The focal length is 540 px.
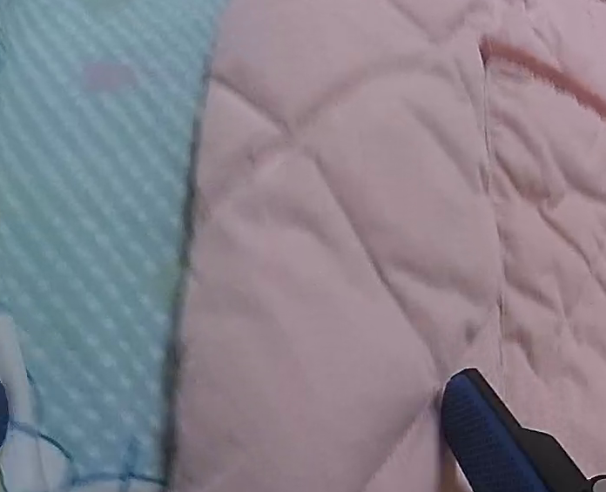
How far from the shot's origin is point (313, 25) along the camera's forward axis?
0.16 meters

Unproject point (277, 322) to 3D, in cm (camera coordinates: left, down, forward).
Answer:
(0.5, 1.6, 11.5)

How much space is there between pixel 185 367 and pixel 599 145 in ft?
0.56

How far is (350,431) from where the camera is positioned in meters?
0.11

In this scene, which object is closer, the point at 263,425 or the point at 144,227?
the point at 263,425

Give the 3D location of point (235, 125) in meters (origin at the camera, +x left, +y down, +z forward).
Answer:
(0.018, -0.033, 0.142)

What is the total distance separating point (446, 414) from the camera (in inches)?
4.47

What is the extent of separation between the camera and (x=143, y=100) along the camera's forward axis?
0.501 ft

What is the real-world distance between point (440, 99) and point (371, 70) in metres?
0.02

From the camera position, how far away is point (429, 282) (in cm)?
12.9

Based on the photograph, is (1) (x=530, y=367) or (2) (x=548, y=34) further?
(2) (x=548, y=34)

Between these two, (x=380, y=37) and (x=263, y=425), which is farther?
(x=380, y=37)

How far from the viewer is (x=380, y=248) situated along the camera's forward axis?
129mm

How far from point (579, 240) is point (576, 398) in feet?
0.18

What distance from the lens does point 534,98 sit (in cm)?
17.8

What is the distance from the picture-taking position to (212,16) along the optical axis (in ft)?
0.58

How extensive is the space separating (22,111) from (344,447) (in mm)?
125
